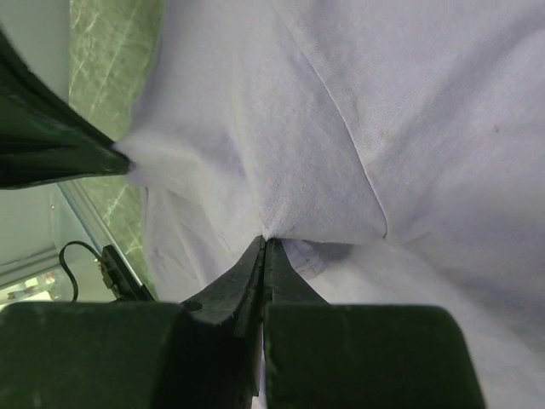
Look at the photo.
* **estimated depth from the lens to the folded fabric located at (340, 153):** 16.7 cm
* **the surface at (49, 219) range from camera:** 62.4 cm
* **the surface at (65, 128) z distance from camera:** 20.8 cm
